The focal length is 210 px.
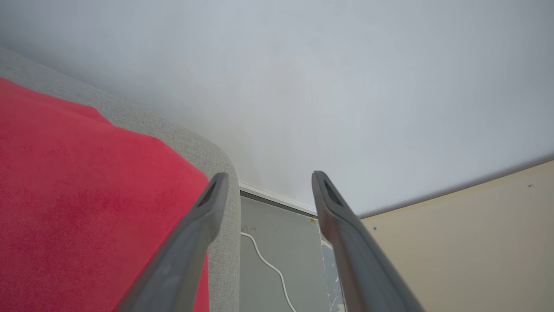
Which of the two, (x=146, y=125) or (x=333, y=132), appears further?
(x=333, y=132)

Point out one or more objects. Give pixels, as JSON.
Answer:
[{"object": "white cable", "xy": [268, 264]}]

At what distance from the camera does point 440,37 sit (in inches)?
12.06

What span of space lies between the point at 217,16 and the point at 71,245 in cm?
30.0

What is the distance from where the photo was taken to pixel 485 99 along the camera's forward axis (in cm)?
40.0

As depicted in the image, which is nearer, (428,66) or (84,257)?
(84,257)

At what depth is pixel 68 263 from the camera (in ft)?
0.407

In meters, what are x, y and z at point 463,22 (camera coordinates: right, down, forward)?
(0.272, -0.216, 0.290)

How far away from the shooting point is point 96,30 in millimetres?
284

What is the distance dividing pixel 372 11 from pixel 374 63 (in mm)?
75

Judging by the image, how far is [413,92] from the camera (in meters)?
0.379

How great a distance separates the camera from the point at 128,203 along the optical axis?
169 mm

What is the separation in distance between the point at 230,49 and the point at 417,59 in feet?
0.961

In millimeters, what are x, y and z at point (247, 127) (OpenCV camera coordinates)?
(-57, -91, 433)

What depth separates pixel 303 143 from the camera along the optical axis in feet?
1.556

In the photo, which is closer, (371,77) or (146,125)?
(146,125)

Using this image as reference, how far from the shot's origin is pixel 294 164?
20.94 inches

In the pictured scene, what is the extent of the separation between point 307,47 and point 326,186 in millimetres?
291
